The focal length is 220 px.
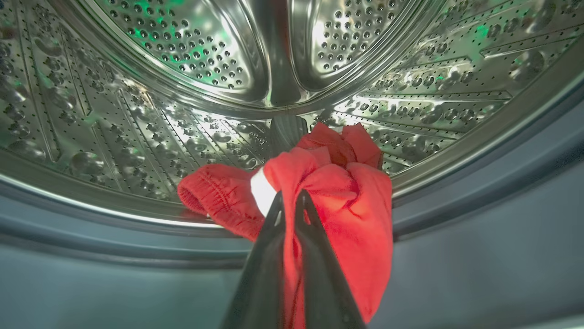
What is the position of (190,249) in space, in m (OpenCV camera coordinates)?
(-0.074, 0.052, 0.158)

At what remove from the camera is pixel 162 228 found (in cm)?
15.8

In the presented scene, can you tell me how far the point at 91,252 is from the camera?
13.6 centimetres

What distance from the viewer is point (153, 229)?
0.157 m

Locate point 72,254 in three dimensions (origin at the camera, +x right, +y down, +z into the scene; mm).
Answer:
(-137, 48, 131)

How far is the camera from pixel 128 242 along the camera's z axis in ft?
0.481

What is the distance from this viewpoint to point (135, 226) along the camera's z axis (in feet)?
0.503

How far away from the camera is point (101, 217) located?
0.147m

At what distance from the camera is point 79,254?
132 mm

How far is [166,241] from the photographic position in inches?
6.14
